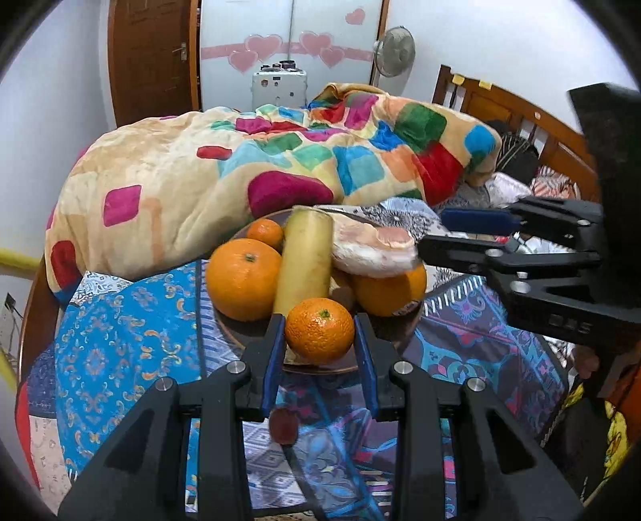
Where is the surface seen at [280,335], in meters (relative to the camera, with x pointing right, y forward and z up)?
(-0.018, 0.101, -0.033)

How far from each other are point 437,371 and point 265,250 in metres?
0.172

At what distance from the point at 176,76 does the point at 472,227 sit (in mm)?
2602

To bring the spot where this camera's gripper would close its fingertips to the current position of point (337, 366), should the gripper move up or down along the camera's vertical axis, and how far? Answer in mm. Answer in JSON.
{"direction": "down", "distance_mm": 40}

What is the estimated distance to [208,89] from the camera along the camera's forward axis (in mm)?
1374

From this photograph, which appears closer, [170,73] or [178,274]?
[178,274]

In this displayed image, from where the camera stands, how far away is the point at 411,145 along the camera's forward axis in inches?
24.01

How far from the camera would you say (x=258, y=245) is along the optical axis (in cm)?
18.5

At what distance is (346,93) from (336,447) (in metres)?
1.067

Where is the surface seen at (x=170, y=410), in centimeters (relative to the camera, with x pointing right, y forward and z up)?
(-4.5, 5.2, -4.5)

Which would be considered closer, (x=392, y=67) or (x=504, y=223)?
(x=504, y=223)

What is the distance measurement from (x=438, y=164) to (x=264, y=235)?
20.43 inches

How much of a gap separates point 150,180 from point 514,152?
1.248 m

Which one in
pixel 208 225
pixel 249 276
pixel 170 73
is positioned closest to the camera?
pixel 249 276

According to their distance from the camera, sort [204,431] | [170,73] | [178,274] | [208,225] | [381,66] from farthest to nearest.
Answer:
[170,73] → [381,66] → [208,225] → [178,274] → [204,431]

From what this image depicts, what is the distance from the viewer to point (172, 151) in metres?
0.488

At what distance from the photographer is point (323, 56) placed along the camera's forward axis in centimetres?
148.0

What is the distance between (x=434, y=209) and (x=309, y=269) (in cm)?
54.3

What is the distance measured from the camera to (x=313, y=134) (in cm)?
61.2

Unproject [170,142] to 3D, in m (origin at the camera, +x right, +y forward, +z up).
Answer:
(-0.430, 0.545, 0.329)

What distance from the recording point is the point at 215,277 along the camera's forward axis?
164 millimetres

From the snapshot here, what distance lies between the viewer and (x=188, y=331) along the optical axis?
0.620 ft

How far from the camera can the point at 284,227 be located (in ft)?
0.872

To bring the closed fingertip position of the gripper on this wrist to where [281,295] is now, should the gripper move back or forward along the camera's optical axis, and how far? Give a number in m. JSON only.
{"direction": "forward", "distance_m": 0.024}

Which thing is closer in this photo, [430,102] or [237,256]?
[237,256]

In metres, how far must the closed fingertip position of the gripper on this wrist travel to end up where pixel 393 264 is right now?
0.055

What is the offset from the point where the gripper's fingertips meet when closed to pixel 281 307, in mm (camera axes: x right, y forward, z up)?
(-25, 22, 3)
